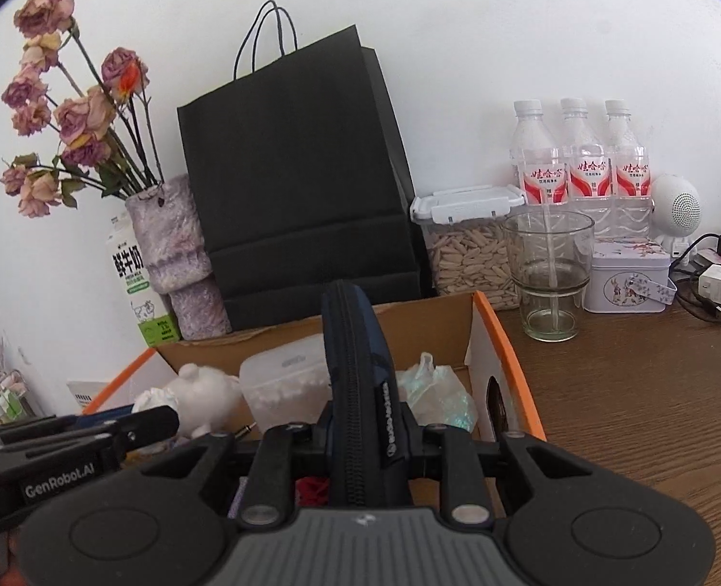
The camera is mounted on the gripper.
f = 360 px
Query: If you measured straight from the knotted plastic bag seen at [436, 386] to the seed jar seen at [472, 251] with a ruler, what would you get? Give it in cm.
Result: Around 19.6cm.
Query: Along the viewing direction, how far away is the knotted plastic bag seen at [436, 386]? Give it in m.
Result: Around 0.194m.
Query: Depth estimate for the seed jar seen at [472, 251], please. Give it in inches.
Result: Around 13.8in.
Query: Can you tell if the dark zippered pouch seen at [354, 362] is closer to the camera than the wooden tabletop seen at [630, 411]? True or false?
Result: True.
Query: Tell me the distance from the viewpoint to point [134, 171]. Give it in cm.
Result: Around 39.1cm.
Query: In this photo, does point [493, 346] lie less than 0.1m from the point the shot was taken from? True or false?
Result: False.
